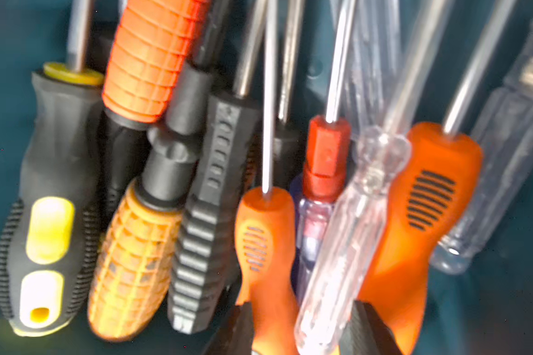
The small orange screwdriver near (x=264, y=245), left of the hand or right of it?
Left.
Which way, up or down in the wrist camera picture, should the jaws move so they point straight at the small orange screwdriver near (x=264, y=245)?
Up.
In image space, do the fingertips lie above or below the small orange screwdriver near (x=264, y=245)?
Below.
